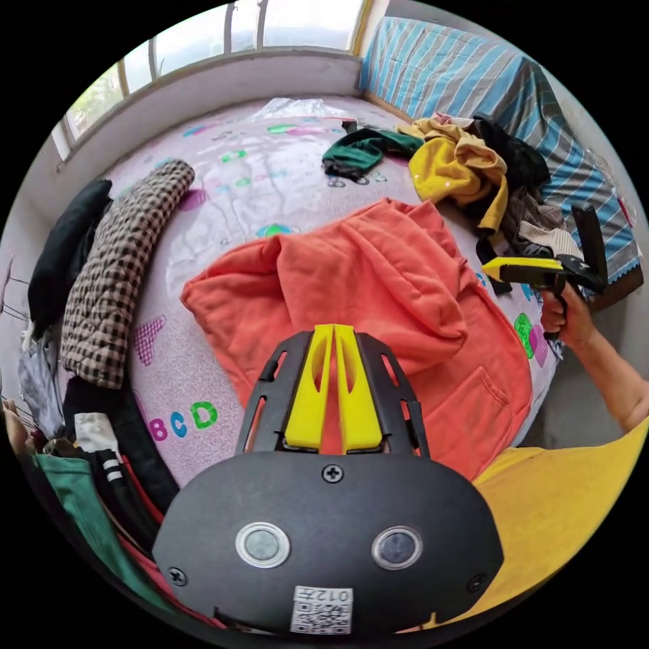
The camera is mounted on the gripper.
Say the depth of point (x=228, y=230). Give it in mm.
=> 322 millimetres or so.
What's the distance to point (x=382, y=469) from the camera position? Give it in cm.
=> Estimated at 4.7 centimetres.
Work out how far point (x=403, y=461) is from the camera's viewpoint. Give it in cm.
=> Close to 4.9 centimetres.
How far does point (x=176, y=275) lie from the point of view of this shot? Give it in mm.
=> Depth: 281 millimetres.
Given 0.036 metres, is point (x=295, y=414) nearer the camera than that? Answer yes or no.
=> no
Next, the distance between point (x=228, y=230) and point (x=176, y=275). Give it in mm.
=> I get 134 millimetres.
